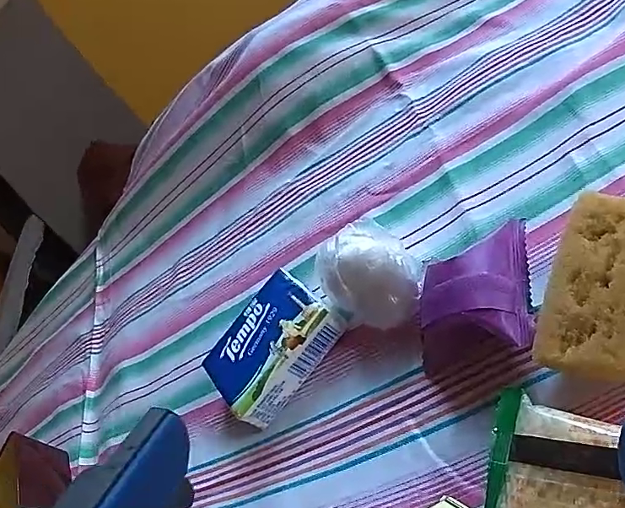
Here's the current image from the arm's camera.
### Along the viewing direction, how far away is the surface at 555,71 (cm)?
26.6 cm

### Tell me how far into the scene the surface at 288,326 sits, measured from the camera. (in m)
0.262 m

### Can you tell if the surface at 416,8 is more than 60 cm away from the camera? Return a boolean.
false

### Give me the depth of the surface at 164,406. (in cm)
33.7 cm

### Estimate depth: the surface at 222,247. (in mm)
390 mm

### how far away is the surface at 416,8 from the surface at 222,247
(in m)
0.237 m

